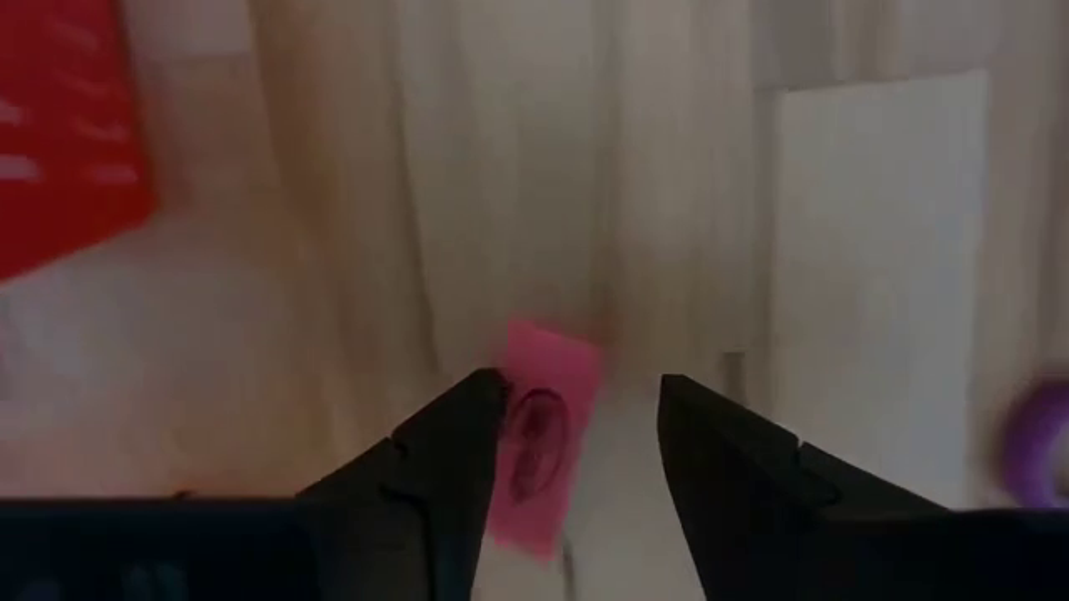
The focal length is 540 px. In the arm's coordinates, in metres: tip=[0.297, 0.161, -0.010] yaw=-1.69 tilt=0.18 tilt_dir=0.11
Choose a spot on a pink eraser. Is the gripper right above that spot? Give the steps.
Pink eraser: pixel (538, 438)
Where the gripper would land: (588, 399)
Error right in the image: about -0.009 m
Error up in the image: about -0.006 m
Image right, in the arm's axes = (cos(yaw), sin(yaw)) = (cos(-1.69), sin(-1.69)) = (-0.119, -0.993)
Image up, in the arm's axes = (-sin(yaw), cos(yaw)) = (0.993, -0.119)
Move = error right * image right + error up * image up = -0.009 * (-0.119, -0.993) + (-0.006) * (0.993, -0.119) = (-0.005, 0.010) m
Goal = tip + move = (0.297, 0.161) + (-0.005, 0.010) = (0.292, 0.171) m
Distance to move = sqrt((-0.005)^2 + 0.010^2) = 0.011 m
Lined up (within 0.02 m)? 0.011 < 0.02, so yes
